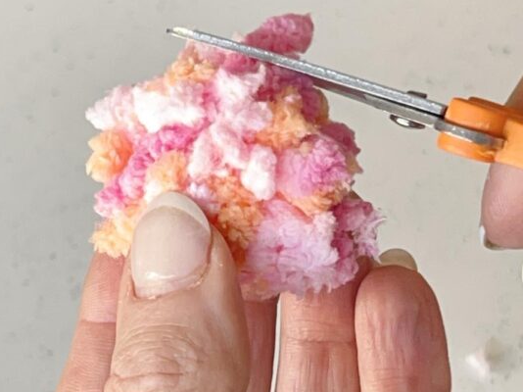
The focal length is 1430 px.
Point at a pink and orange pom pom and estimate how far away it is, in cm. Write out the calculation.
Pixel: (237, 162)
Edge pixels: (111, 92), (376, 242)
Apparent size = sqrt((376 - 111)^2 + (242 - 92)^2) = 305 px
Physical size ≈ 5.2 cm
Distance = focal length * physical size / apparent size = 1430 * 5.2 / 305 = 24.4 cm
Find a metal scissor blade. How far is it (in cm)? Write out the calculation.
Pixel: (354, 90)
Edge pixels: (173, 26), (501, 141)
Apparent size = sqrt((501 - 173)^2 + (141 - 26)^2) = 348 px
Physical size ≈ 5.9 cm
Distance = focal length * physical size / apparent size = 1430 * 5.9 / 348 = 24.2 cm
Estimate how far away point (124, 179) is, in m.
0.247
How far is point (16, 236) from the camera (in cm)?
33.8
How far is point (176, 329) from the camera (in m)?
0.228
